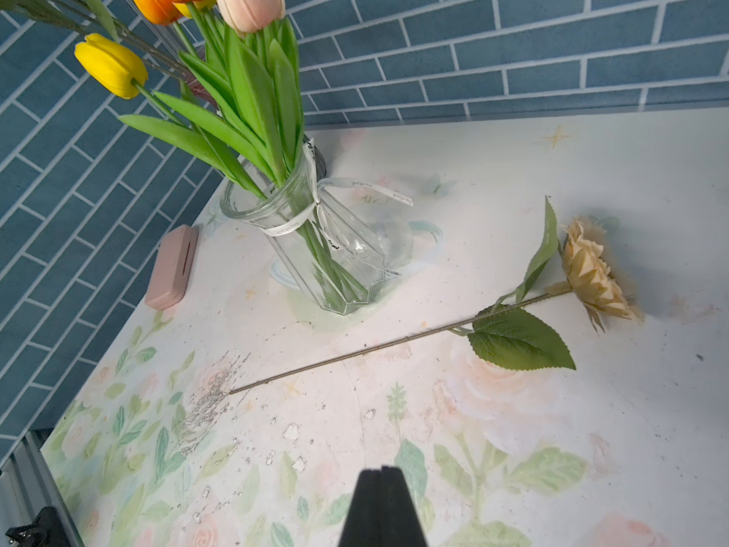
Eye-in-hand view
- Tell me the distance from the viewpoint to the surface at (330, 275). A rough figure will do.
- 36 cm, roughly.
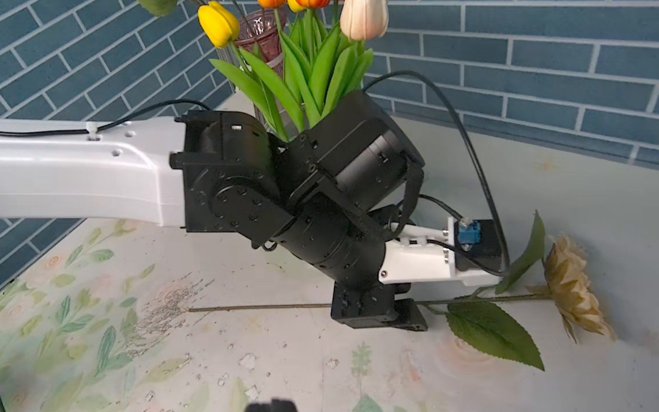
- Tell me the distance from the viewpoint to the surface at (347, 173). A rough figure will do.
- 27 cm, roughly.
